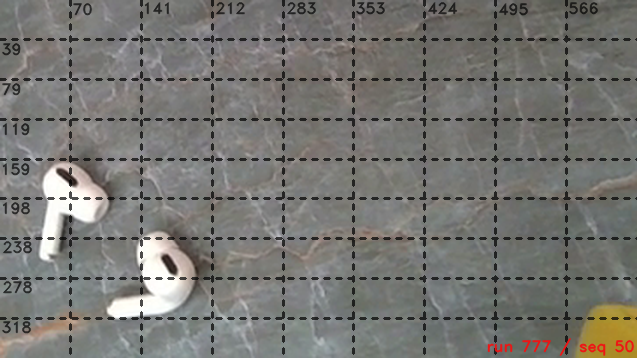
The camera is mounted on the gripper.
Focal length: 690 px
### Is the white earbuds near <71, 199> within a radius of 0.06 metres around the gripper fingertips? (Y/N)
N

